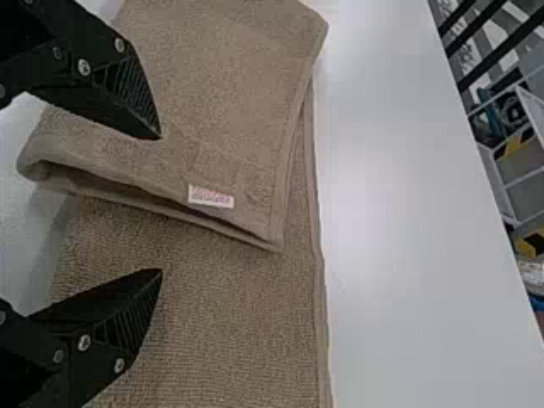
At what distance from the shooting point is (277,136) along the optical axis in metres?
0.30

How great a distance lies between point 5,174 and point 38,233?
1.62 inches

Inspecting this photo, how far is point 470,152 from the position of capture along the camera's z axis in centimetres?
48.5

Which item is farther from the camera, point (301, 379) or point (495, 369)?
point (495, 369)

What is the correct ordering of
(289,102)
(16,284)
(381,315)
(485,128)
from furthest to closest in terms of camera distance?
(485,128) → (289,102) → (381,315) → (16,284)

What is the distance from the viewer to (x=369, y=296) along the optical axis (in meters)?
0.29

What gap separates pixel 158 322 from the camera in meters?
0.20

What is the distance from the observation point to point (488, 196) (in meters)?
0.45

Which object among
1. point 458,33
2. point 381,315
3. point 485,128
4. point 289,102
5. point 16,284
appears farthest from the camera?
point 458,33

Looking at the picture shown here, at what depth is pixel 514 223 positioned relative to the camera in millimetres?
1969

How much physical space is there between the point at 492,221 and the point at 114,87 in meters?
0.43

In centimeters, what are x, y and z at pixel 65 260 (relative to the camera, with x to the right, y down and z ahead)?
(-10.8, 3.0, 20.0)

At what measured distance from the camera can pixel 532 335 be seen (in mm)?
355

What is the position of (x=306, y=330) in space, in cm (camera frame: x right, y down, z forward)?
(2.3, 8.1, 23.6)

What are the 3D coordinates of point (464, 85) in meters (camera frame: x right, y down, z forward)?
(1.115, -0.683, 2.047)

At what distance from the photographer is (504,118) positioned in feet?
7.62

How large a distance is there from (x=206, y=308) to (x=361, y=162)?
0.22 metres

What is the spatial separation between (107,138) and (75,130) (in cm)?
1.7

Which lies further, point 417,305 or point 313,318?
point 417,305

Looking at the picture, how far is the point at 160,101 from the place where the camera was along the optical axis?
0.27 m

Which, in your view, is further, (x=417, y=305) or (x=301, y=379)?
(x=417, y=305)

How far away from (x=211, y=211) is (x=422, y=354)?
198 millimetres

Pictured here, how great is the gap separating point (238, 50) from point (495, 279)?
34.6 centimetres
